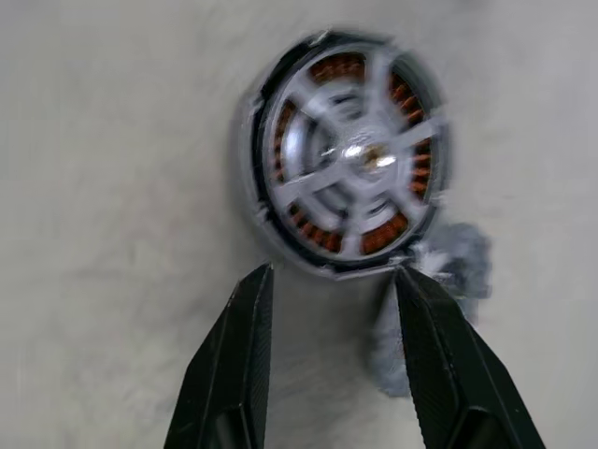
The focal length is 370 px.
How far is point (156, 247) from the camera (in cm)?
13.0
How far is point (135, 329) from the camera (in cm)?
12.9
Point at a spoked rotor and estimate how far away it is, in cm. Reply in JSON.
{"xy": [350, 159], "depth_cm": 13.8}
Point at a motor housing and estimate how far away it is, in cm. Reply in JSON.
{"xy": [280, 238], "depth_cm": 13.9}
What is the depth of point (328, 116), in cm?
13.7
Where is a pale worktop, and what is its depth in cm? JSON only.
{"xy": [111, 187], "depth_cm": 12.3}
